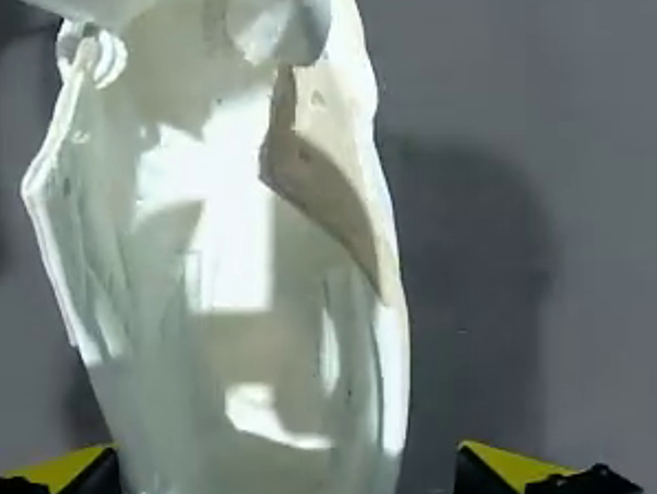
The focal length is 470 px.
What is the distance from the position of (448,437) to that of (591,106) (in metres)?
0.185

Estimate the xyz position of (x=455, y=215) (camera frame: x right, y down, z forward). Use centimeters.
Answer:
(5.7, -1.5, 20.5)

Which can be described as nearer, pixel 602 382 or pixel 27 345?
pixel 27 345

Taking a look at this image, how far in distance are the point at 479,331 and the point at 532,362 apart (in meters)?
0.034

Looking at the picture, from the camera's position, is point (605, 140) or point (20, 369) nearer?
point (20, 369)

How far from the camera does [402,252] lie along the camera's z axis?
0.202 m

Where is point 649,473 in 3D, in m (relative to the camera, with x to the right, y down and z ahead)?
(0.202, 0.131, 0.212)

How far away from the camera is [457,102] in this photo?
0.679 feet

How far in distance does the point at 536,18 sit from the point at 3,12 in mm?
289

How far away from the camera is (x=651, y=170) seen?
0.218 m

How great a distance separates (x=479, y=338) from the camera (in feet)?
0.668

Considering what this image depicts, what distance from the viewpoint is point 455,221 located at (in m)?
0.204

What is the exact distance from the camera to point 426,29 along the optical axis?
0.207 m

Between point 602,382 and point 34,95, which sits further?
point 602,382

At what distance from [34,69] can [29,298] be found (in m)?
0.115

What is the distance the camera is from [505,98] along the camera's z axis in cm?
21.0

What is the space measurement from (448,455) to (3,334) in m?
0.223

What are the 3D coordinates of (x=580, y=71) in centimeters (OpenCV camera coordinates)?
(13.8, -9.7, 21.5)

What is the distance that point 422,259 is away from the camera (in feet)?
0.664

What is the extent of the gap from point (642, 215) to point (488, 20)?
131 mm

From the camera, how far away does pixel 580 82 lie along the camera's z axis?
21.5 cm
